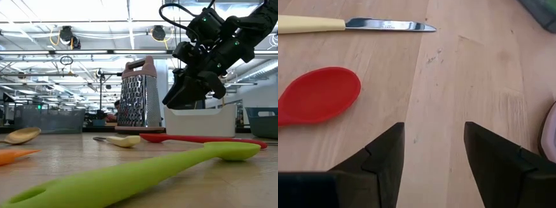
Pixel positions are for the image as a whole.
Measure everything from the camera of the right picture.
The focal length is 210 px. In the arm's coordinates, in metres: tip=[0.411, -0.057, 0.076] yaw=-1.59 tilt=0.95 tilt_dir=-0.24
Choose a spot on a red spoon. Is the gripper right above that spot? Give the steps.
Red spoon: at (305, 103)
Where the gripper would land: (400, 162)
Offset right in the image ≈ -0.079 m
Offset up in the image ≈ 0.034 m
Image right, in the arm's axes = (cos(yaw), sin(yaw)) = (cos(-1.59), sin(-1.59)) = (-0.019, -1.000)
Image up, in the arm's axes = (-sin(yaw), cos(yaw)) = (1.000, -0.019)
Move = offset right · image right + offset up · image up = -0.079 · (-0.019, -1.000) + 0.034 · (1.000, -0.019) = (0.036, 0.078) m
Goal = tip + move = (0.411, -0.057) + (0.036, 0.078) = (0.447, 0.021) m
Length of the move = √(0.036² + 0.078²) = 0.086 m
Lined up (within 0.02 m)? 0.086 ≥ 0.02, so no
